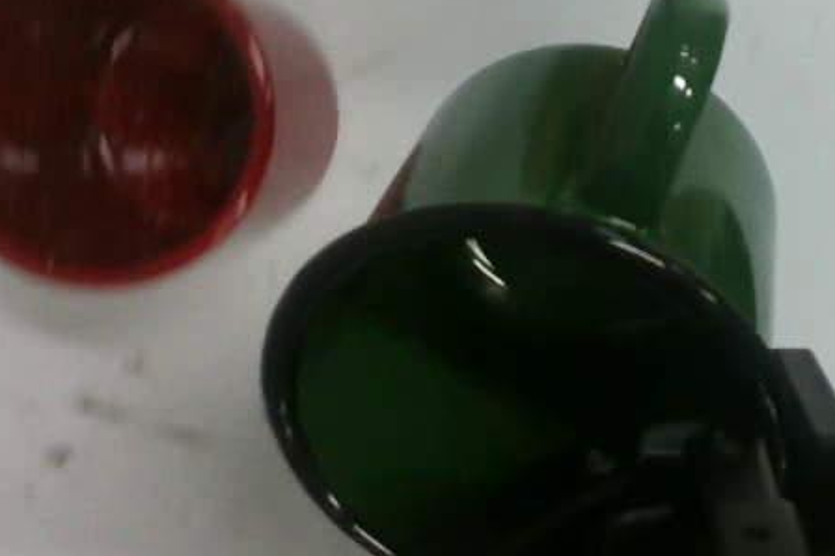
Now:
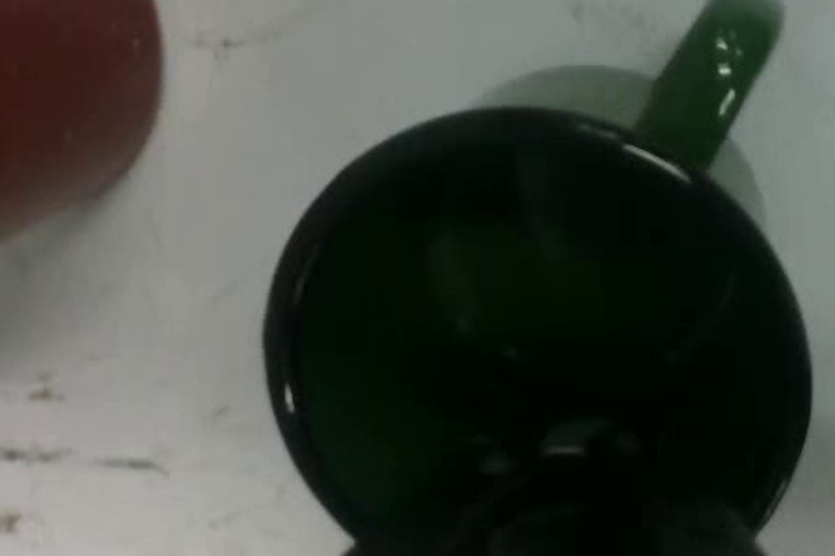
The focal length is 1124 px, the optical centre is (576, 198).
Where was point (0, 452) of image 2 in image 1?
[80, 400]
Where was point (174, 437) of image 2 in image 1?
[222, 424]
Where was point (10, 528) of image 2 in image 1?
[60, 463]
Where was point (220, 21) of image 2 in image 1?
[379, 149]
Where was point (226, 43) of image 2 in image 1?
[377, 164]
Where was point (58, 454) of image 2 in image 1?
[126, 415]
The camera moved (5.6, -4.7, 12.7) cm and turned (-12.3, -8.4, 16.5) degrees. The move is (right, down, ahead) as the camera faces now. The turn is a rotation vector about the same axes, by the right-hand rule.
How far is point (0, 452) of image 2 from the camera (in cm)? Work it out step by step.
Same point in image 1: (80, 400)
Lens distortion: small
With the camera's turn undone = (80, 400) rotated by (12.3, 8.4, -16.5) degrees = (312, 256)
Disparity in x = 312 − 0 = 312 px
Pixels from centre = 312 − 576 = -264 px
Depth = (focal length × move right − pixels from centre × move ahead) ÷ disparity = (1124 × 5.6 − (-264) × 12.7) ÷ 312 = (6294.4 − (-3352.8)) ÷ 312 = 9647.2 ÷ 312 = 30.9 cm
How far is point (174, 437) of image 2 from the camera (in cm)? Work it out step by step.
Same point in image 1: (222, 424)
Lens distortion: small
With the camera's turn undone = (222, 424) rotated by (12.3, 8.4, -16.5) degrees = (442, 242)
Disparity in x = 442 − 174 = 268 px
Pixels from centre = 442 − 576 = -134 px
Depth = (focal length × move right − pixels from centre × move ahead) ÷ disparity = (1124 × 5.6 − (-134) × 12.7) ÷ 268 = (6294.4 − (-1701.8)) ÷ 268 = 7996.2 ÷ 268 = 29.8 cm
